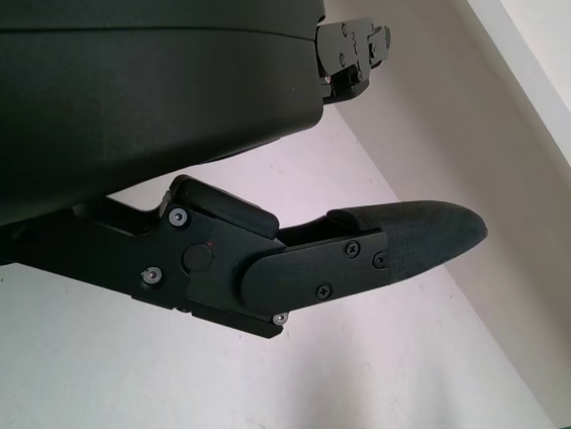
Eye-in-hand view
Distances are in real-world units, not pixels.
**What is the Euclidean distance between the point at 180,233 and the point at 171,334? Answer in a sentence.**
The estimated distance from the point at 171,334 to the point at 180,233 is 11.7 cm.

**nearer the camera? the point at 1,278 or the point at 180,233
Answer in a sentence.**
Comparing the point at 1,278 with the point at 180,233, the nearer to the camera is the point at 180,233.

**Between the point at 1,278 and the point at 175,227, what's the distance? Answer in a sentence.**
distance from the point at 1,278 to the point at 175,227 is roughly 10.0 cm

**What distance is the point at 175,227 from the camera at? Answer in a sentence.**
From where the picture was taken, the point at 175,227 is about 7.8 cm away.

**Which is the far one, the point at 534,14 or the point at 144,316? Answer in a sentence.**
For the point at 534,14 versus the point at 144,316, the deeper object is the point at 534,14.

